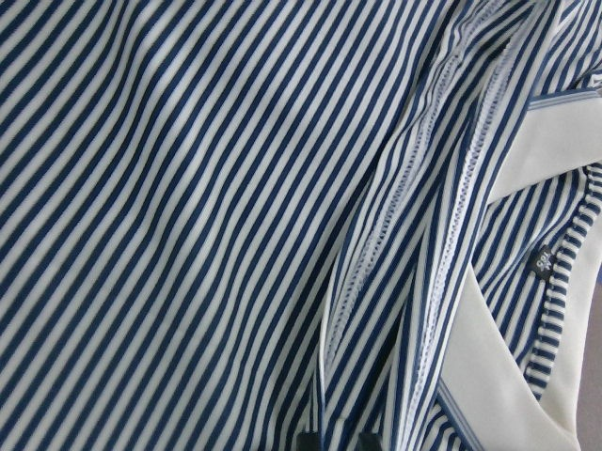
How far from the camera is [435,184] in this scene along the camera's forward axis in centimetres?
19.3

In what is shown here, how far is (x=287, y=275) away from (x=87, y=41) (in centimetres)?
11.8

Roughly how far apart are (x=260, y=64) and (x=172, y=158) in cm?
5.4

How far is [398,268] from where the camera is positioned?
0.605 feet

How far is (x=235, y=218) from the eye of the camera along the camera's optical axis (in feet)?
0.565

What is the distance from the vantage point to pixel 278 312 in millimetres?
173

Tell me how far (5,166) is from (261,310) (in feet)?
0.342

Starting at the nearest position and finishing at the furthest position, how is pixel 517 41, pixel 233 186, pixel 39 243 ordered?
pixel 39 243 < pixel 233 186 < pixel 517 41

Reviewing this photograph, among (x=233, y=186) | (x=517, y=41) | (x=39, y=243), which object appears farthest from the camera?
(x=517, y=41)

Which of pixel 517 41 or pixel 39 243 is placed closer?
pixel 39 243

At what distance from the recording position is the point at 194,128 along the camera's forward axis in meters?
0.169

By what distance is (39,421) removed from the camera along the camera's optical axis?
0.471 ft

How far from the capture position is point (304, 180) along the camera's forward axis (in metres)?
0.181

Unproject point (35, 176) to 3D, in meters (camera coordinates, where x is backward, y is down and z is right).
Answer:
(-0.153, -0.017, -0.094)

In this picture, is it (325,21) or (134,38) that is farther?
(325,21)

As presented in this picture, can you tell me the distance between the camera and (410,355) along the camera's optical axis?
0.171m

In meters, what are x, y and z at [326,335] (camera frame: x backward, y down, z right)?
(-0.174, 0.045, 0.010)

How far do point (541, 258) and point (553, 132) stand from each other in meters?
0.065

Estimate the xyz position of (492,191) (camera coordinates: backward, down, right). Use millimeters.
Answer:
(-209, -16, 92)

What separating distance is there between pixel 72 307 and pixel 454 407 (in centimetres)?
15.7

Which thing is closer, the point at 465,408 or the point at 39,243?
the point at 39,243

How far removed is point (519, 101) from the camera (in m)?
0.193

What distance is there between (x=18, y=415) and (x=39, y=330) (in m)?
0.028
